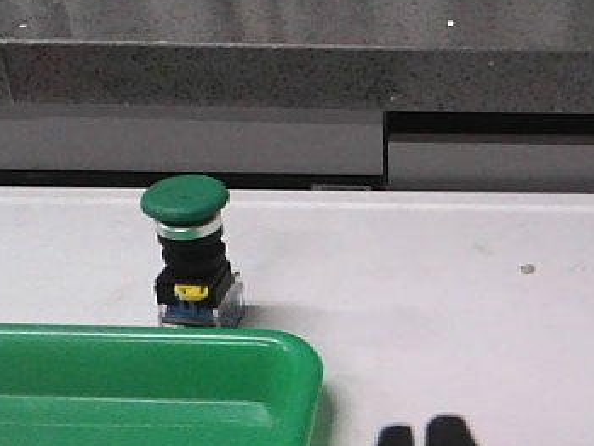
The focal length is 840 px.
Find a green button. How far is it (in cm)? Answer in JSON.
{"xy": [179, 200], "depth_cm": 37.2}
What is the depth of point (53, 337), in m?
0.368
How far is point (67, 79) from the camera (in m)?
0.505
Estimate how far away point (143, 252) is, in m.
0.481
